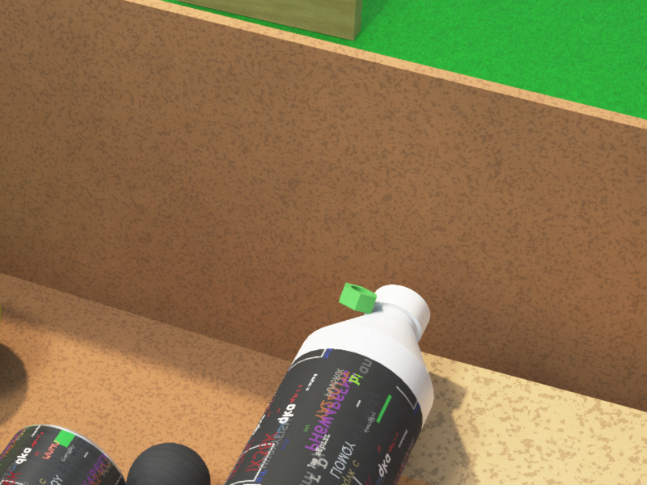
<question>Give the depth of the nut seen at (357, 298) relative to the camera. Measure in millimetres.</question>
<answer>689</answer>
<question>Is the spot at (139, 18) more in the foreground than the bottle seen at (347, 402)? Return a boolean.</question>
<answer>false</answer>
<question>Which sits closer to the camera, the spot at (184, 0) or the spot at (619, 387), in this frame?</question>
<answer>spot at (619, 387)</answer>
<question>Work out how far the spot at (459, 447) is from the camera's viewpoint. Measure in millimetres.</question>
<answer>697</answer>
<question>From the camera's point of view, is the spot at (54, 426) more than 2000 mm away? Return a boolean.</question>
<answer>false</answer>
<question>Give the 3D distance separating the bottle seen at (347, 402) and the nut seen at (357, 298). Measure in millimetres.</question>
<answer>73</answer>
